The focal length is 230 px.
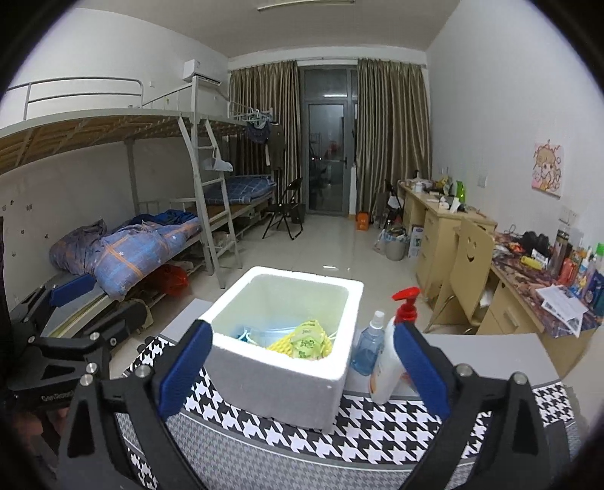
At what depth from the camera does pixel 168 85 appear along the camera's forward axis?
1.984 meters

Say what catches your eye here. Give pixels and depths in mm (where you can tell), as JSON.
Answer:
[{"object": "houndstooth mat", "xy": [377, 426], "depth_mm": 261}, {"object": "white foam box", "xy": [279, 381], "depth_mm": 209}, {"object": "clear blue bottle", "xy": [368, 346]}, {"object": "yellow-green soft packet", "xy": [308, 341], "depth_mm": 304}]

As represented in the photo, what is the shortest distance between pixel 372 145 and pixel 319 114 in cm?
102.9

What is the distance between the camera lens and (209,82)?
8.462 ft

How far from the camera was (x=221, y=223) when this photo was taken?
208.1 centimetres

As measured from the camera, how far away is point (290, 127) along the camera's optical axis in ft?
10.774

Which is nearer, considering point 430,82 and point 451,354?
point 451,354

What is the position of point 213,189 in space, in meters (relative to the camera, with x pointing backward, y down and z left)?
(-3.132, -0.991, 1.305)

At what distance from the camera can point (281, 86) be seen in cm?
299.3

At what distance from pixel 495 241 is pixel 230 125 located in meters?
2.717

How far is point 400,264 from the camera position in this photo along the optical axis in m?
2.331

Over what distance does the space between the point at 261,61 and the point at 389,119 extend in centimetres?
237.8

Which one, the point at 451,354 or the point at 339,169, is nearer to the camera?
the point at 451,354

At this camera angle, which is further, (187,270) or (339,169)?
(339,169)

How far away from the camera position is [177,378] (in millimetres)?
72

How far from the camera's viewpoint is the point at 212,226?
195.7 centimetres

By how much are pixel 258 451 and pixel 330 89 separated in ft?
13.667

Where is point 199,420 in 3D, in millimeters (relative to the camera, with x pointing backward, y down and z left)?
(-263, 250, 156)
